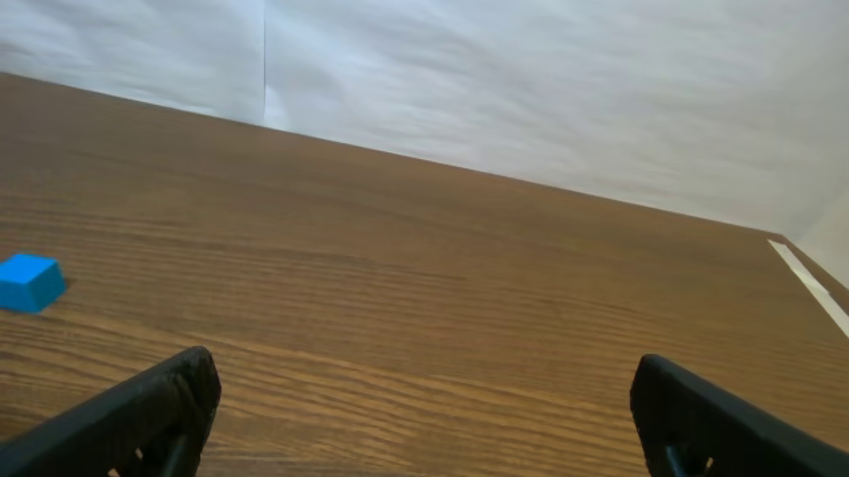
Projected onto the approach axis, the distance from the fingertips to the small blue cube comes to 0.16 m.
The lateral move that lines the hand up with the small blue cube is 0.26 m to the left.
